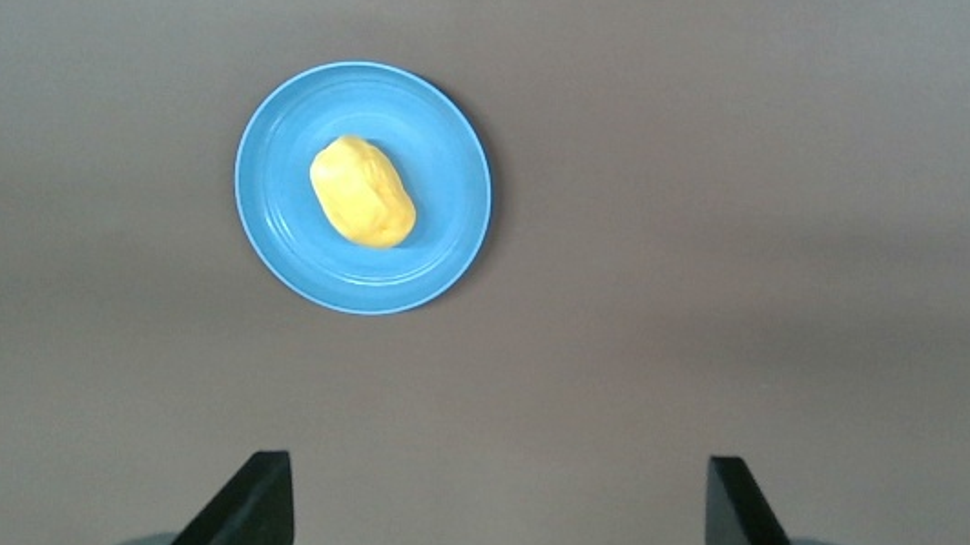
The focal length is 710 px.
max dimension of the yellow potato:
8.7 centimeters.
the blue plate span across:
19.8 centimeters.
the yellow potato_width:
6.0 centimeters.
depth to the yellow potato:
51.7 centimeters.
